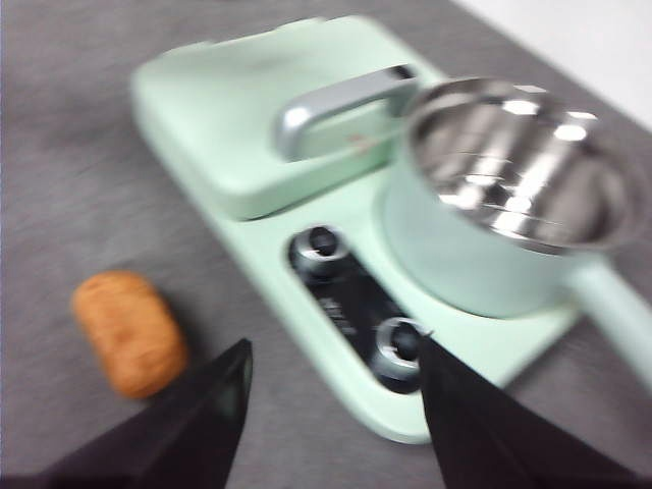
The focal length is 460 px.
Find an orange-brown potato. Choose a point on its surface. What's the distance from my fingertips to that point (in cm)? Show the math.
Where the fingertips would meet: pixel (337, 353), depth ≈ 12.3 cm
Orange-brown potato: pixel (125, 320), depth ≈ 28.9 cm
Forward = object depth − fingertip depth = 28.9 − 12.3 = 16.6 cm
Right of the fingertips ≈ -13.1 cm
Down from the fingertips ≈ 1.9 cm
Total distance = √(forward² + right² + down²) = √(16.6² + (-13.1)² + 1.9²) = 21.2 cm
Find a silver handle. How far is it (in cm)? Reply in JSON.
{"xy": [394, 84], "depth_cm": 34.5}
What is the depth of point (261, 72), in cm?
39.0
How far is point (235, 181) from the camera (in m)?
0.316
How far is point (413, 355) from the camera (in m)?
0.277
